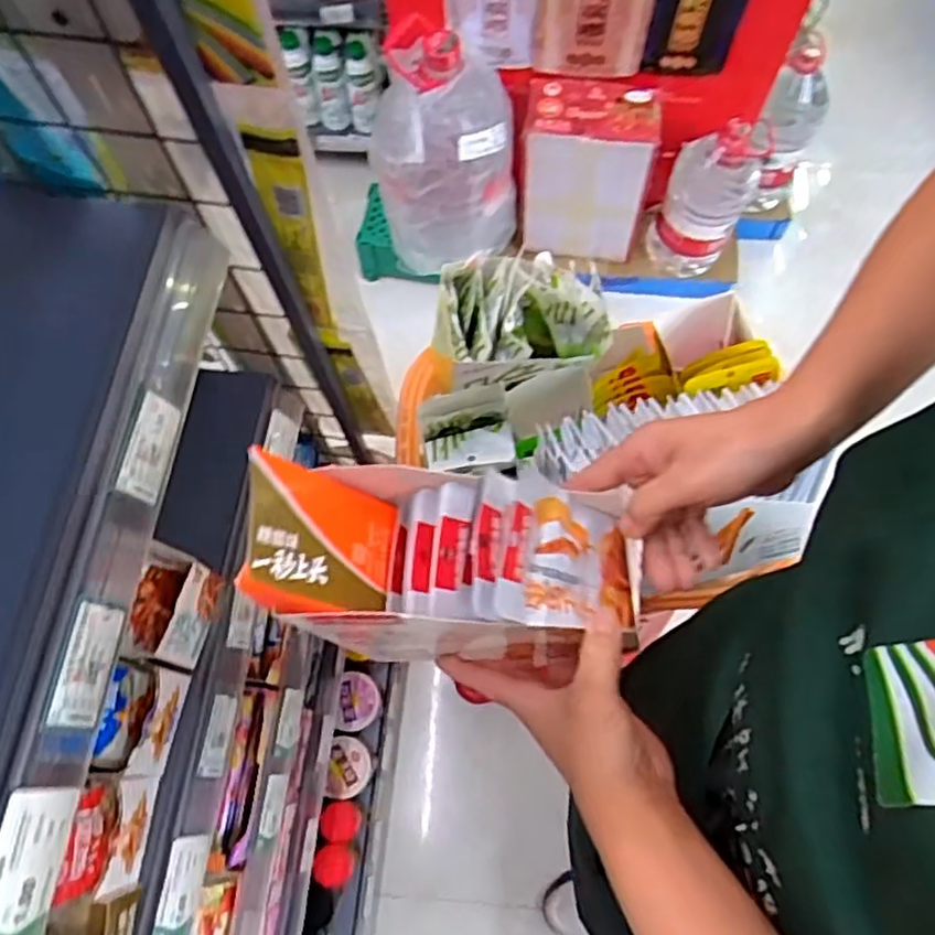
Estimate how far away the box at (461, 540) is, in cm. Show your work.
Edge pixels: (247, 547), (640, 581)
True size ≈ 21.7 cm
Apparent size = √((640 - 247)² + (581 - 547)²) = 394 px
Focal length ≈ 730 px
Distance = focal length × true size / apparent size = 730 × 21.7 / 394 = 40.2 cm
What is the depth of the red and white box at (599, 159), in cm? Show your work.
Edge pixels: (591, 80), (591, 261)
True size ≈ 35.1 cm
Apparent size = 261 - 80 = 181 px
Distance = focal length × true size / apparent size = 730 × 35.1 / 181 = 141.6 cm
